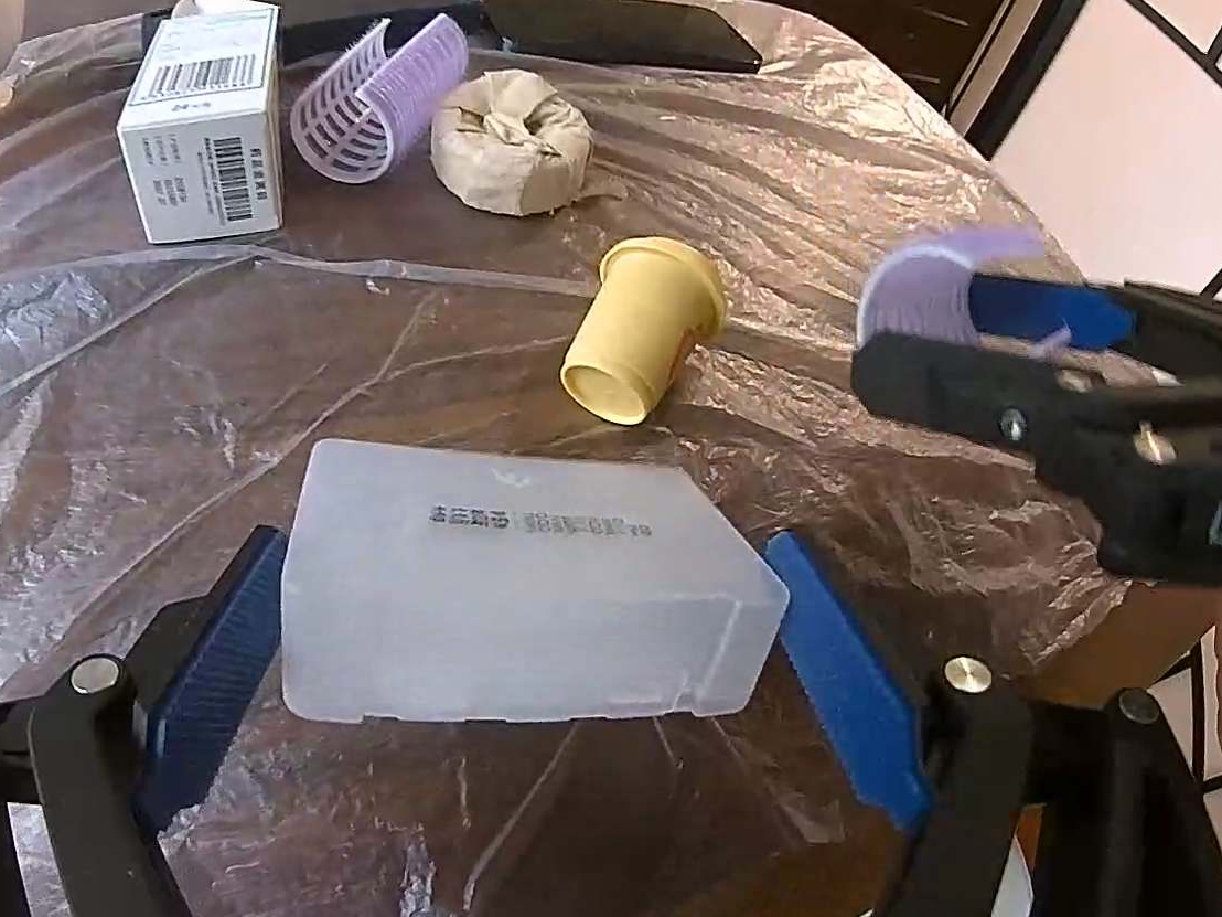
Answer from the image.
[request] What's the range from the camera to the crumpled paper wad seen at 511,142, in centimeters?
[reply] 19.8 cm
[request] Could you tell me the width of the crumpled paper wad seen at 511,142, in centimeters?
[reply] 5.1 cm
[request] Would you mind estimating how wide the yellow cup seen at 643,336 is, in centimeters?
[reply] 2.7 cm
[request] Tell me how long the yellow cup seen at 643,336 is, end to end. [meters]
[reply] 0.048 m
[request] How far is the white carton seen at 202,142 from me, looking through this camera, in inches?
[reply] 6.4 in
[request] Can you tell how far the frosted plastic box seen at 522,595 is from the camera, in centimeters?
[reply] 8.7 cm
